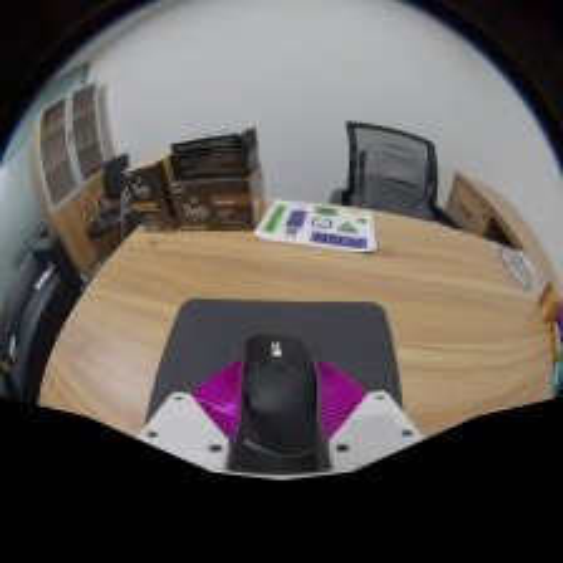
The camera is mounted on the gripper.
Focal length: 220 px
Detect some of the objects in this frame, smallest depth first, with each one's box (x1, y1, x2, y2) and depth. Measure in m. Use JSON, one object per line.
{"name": "black mouse pad", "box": [146, 299, 402, 420], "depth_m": 0.237}
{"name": "brown cardboard box", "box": [123, 153, 176, 231], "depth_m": 0.306}
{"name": "brown cardboard box", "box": [171, 166, 264, 231], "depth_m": 0.342}
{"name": "white printed paper sheet", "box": [254, 199, 377, 251], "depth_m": 0.385}
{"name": "black office chair", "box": [329, 121, 462, 229], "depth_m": 0.654}
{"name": "black office chair", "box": [85, 153, 138, 266], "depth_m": 1.376}

